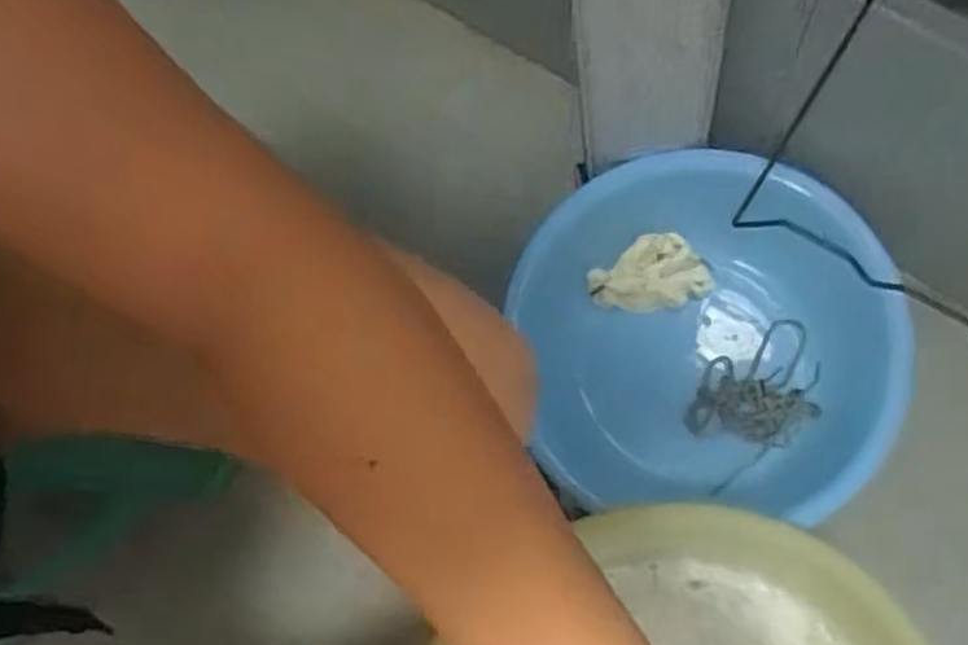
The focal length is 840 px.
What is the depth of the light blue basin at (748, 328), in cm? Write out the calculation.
Endpoints: (505, 315), (911, 315)
Real size: about 36.1 cm
Apparent size = 911 - 505 = 406 px
Depth = focal length * real size / apparent size = 840 * 36.1 / 406 = 74.7 cm
